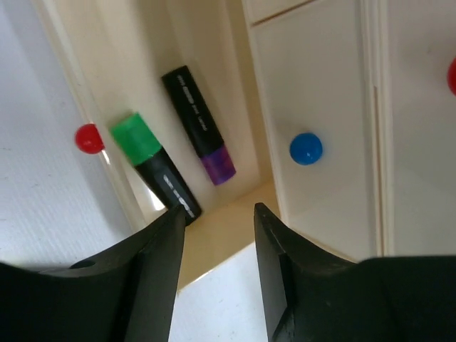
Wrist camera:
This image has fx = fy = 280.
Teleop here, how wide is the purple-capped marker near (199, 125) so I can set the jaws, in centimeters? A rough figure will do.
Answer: About 3 cm.
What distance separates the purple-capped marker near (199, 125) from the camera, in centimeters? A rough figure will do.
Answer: Looks like 24 cm.
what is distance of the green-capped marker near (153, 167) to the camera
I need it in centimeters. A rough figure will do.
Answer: The camera is 22 cm from the green-capped marker near (153, 167).
